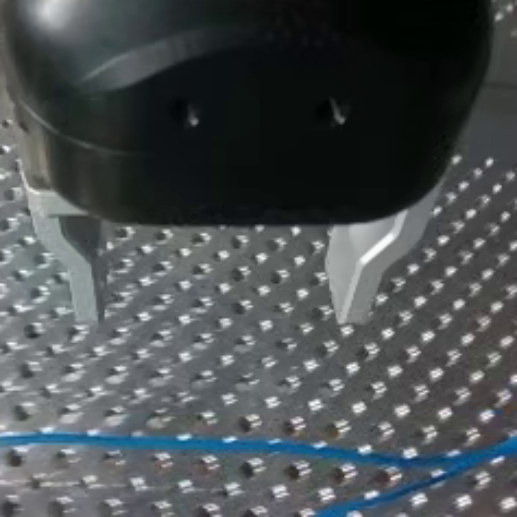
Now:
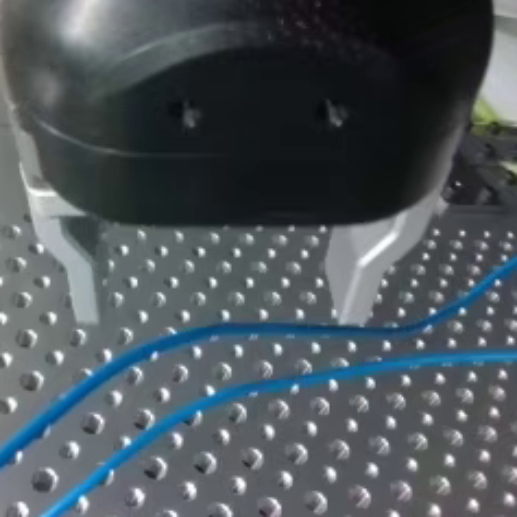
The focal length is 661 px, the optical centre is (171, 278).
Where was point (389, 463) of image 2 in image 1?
out of view
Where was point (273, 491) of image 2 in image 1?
out of view
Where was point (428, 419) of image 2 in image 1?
out of view
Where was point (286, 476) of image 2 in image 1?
out of view
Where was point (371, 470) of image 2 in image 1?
out of view
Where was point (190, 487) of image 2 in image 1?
out of view
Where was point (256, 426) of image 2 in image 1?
out of view
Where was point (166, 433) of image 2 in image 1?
out of view
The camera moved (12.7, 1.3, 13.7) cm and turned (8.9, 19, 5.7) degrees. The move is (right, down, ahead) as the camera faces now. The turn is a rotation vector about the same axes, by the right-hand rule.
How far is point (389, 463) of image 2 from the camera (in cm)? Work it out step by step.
In image 1: out of view, so can't triangulate
Depth: about 27.5 cm
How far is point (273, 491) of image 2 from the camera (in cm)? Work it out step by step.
In image 1: out of view, so can't triangulate
Depth: about 25.1 cm
